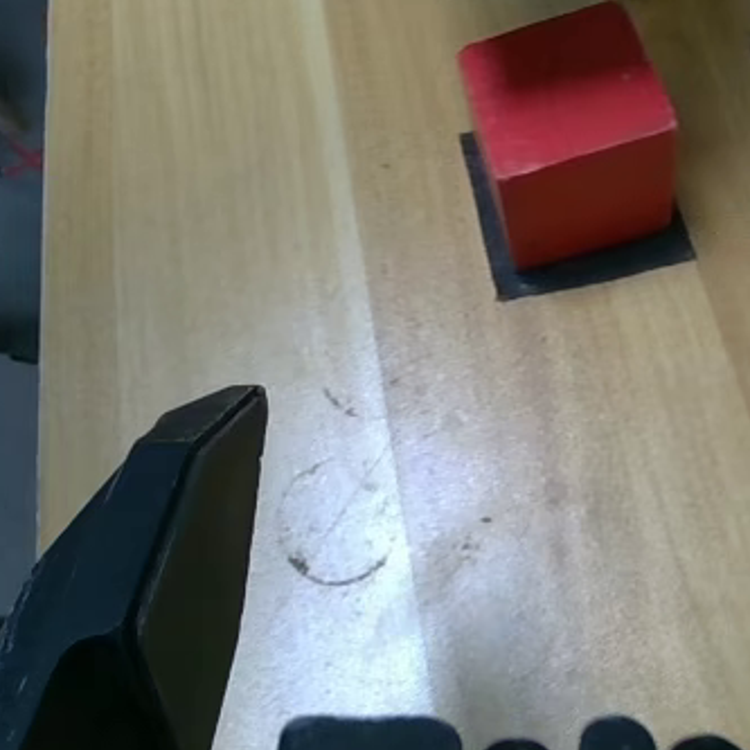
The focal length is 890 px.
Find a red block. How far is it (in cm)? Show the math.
Pixel: (575, 122)
Endpoints: (545, 20), (610, 243)
Size in pixels = √((610 - 545)² + (243 - 20)²) = 232 px
Actual size ≈ 5.3 cm
Distance = focal length · actual size / size in pixels = 890 · 5.3 / 232 = 20.3 cm
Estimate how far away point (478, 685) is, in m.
0.182
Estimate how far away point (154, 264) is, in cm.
23.9
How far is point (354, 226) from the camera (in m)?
0.233
